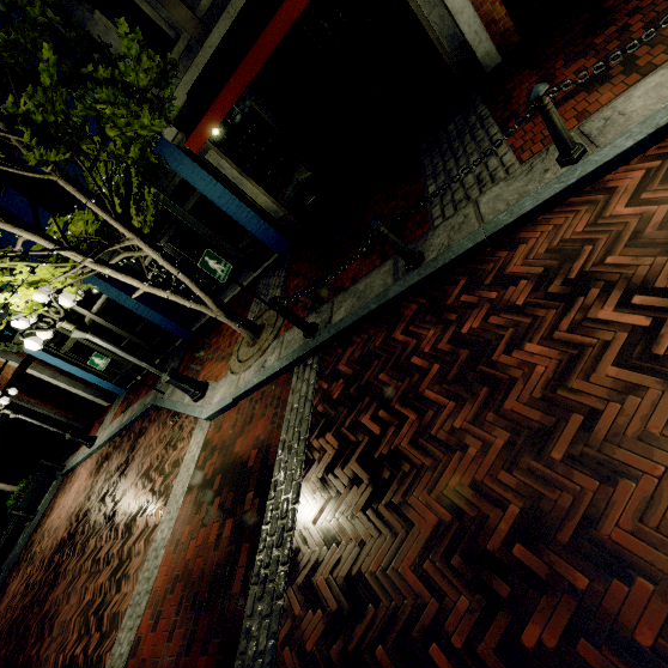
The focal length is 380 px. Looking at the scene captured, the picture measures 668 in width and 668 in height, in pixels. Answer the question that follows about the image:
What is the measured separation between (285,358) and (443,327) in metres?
2.96

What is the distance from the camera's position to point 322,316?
6.15 meters

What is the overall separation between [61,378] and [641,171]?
61.8ft

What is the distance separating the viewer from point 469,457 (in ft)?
9.99

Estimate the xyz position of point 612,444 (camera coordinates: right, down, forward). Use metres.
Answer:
(1.78, 0.71, 2.36)

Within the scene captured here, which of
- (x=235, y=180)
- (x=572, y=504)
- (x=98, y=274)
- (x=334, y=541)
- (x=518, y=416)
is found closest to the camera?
(x=572, y=504)

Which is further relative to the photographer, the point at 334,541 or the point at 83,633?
the point at 83,633

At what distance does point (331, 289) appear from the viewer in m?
6.55

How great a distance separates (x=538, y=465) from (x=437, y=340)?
171cm

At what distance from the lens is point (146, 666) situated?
4.73m

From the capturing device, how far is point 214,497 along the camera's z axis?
19.0 ft

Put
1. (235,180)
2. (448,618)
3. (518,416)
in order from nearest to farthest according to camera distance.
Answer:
(448,618) → (518,416) → (235,180)

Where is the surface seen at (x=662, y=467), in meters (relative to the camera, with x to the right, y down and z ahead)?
(1.89, 0.77, 2.11)

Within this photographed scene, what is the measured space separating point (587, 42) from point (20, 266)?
8189 millimetres

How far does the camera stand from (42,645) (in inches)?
298

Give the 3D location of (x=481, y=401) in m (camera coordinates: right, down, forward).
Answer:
(1.29, 0.59, 3.25)

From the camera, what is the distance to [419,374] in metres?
4.00

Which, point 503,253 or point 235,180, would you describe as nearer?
point 503,253

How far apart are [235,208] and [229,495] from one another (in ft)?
21.0

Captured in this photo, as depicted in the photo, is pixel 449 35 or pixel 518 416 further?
pixel 449 35

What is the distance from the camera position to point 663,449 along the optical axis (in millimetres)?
2149

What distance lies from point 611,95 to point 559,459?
13.0 feet

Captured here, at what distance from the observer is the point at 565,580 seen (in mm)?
2169
